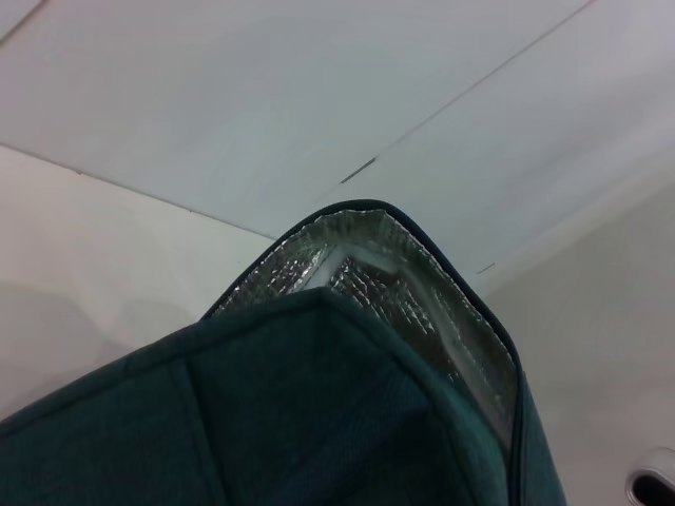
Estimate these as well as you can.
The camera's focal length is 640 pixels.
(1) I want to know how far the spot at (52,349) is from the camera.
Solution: 33.4 centimetres
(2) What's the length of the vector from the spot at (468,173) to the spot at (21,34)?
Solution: 55.3 centimetres
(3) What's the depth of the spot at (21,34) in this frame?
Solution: 32.8 centimetres
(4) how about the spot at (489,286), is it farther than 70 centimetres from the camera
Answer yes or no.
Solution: yes
